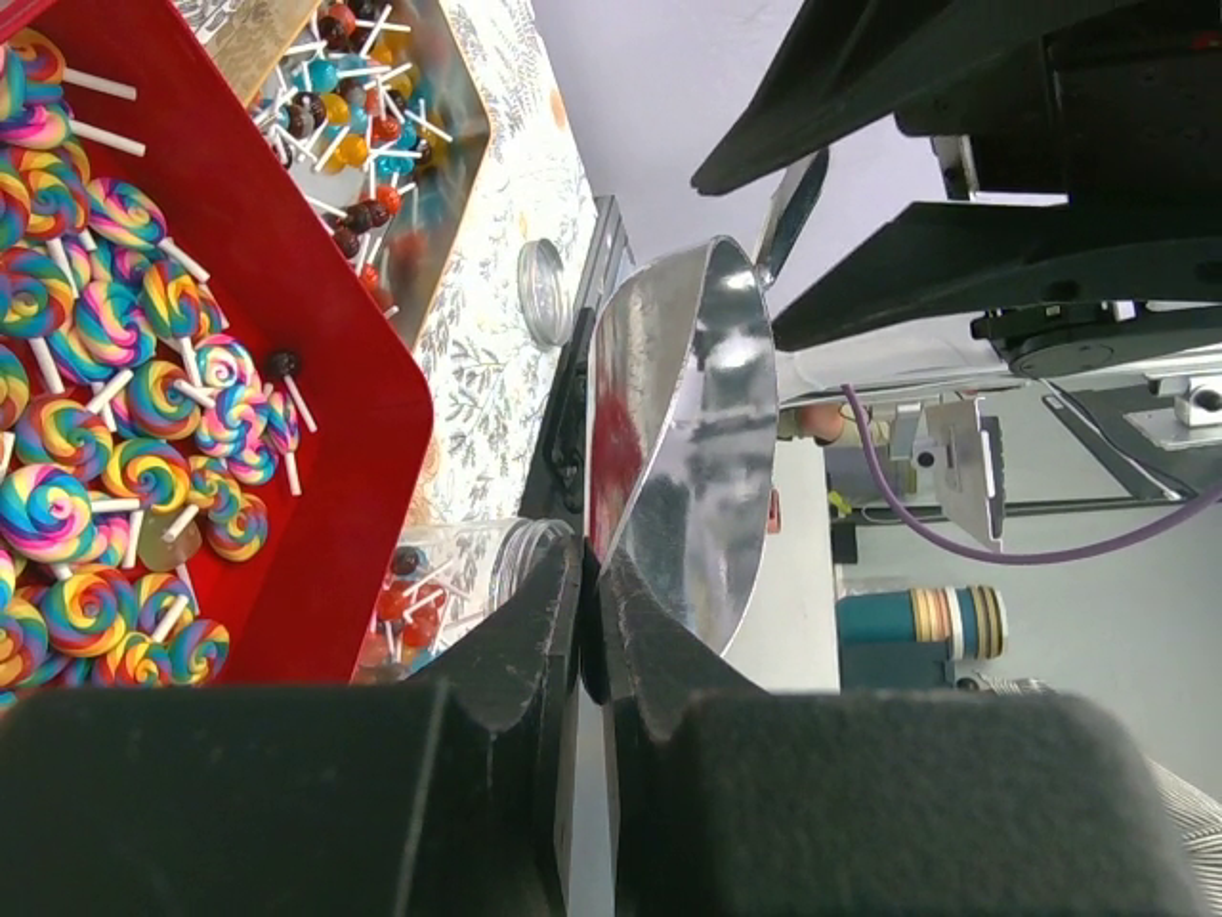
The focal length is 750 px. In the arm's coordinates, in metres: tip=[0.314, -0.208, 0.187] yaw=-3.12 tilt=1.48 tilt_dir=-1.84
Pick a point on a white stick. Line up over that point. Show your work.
White stick: pixel (107, 138)
Going straight down, the gripper lands at: (38, 602)
Gap right in the image ≈ -0.029 m (measured parallel to the ground, though from here the point appears right of the landing spot)
Gap up in the image ≈ 0.128 m
Image right, in the arm's axes = (cos(yaw), sin(yaw)) = (cos(-3.12), sin(-3.12)) = (-1.000, -0.022)
Image up, in the arm's axes = (-sin(yaw), cos(yaw)) = (0.022, -1.000)
Move = gap right × image right + gap up × image up = -0.029 × (-1.000, -0.022) + 0.128 × (0.022, -1.000) = (0.032, -0.127) m
Goal = tip + move = (0.314, -0.208) + (0.032, -0.127) = (0.346, -0.335) m
Distance to move = √(0.032² + (-0.127)²) = 0.131 m
Lined up already (within 0.02 m)? 0.131 ≥ 0.02, so no
